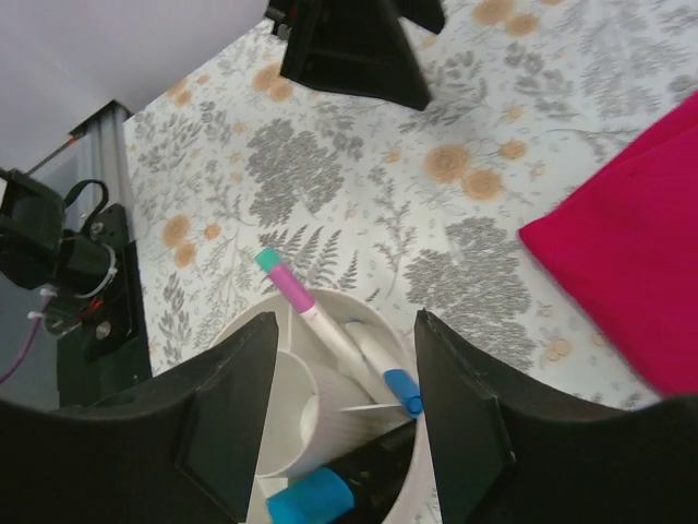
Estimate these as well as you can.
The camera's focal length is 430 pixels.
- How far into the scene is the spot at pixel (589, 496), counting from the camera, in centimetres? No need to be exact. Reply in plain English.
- In camera coordinates, the spot at pixel (589, 496) has a depth of 5 centimetres.
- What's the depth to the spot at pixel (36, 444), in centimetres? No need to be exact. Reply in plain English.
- The depth of the spot at pixel (36, 444) is 4 centimetres.
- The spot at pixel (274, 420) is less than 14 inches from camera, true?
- yes
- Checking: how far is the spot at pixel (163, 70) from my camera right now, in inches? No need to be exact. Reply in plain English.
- The distance from the camera to the spot at pixel (163, 70) is 25 inches.
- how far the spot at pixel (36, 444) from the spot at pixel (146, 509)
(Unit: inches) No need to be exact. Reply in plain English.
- The estimated distance from the spot at pixel (146, 509) to the spot at pixel (36, 444) is 1 inch.
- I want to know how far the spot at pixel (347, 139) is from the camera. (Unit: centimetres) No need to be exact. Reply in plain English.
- Relative to the camera, the spot at pixel (347, 139) sits at a depth of 43 centimetres.
